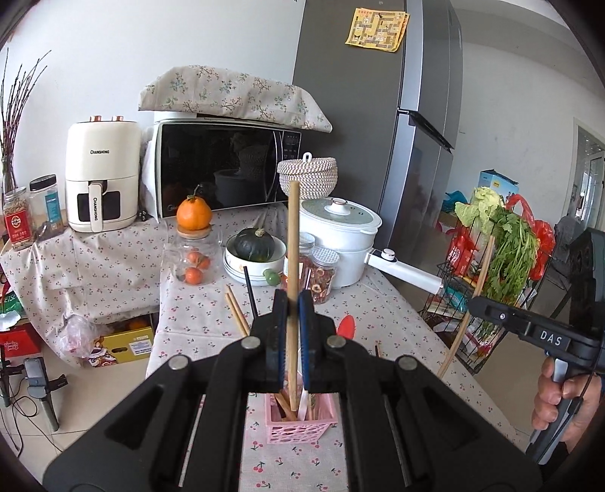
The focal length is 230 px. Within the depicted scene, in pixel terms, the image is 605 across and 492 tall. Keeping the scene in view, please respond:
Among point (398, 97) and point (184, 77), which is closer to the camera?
point (184, 77)

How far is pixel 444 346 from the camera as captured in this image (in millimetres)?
399

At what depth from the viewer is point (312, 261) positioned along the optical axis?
0.49 meters

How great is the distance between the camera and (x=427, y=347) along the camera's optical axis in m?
0.41

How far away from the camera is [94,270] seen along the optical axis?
17.56 inches

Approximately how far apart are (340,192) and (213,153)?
0.50 meters

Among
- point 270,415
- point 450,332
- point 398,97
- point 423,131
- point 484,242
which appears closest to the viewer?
point 270,415

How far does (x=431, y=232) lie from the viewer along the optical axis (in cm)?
126.9

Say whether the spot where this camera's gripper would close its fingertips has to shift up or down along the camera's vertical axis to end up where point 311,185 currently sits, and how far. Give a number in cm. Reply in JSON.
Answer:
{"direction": "up", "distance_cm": 17.1}

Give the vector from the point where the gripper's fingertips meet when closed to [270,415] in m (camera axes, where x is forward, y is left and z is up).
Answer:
(0.058, 0.022, -0.148)

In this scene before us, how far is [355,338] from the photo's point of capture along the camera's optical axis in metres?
0.43

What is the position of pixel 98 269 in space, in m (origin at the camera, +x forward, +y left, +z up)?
(0.458, 0.517, -0.084)

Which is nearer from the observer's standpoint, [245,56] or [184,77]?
[184,77]

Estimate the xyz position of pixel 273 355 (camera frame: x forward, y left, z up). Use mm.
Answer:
(75, 6, -41)

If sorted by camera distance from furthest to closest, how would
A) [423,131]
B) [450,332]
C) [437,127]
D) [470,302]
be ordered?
1. [437,127]
2. [423,131]
3. [450,332]
4. [470,302]

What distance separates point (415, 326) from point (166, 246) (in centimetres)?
68.6

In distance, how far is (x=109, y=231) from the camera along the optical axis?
479 millimetres

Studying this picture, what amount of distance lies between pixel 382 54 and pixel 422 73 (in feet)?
0.55

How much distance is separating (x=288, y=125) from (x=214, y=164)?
257mm

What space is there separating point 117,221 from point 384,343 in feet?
2.32

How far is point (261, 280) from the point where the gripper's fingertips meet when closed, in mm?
399

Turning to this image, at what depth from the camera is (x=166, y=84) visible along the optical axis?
1.193 ft

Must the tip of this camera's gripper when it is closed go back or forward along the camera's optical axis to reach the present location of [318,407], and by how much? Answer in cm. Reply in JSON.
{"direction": "forward", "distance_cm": 10.4}

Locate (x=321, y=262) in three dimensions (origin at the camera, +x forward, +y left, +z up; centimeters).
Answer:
(47.0, -6.0, -4.8)

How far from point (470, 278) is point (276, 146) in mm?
663

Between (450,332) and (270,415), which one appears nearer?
(270,415)

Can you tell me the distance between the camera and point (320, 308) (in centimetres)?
50.7
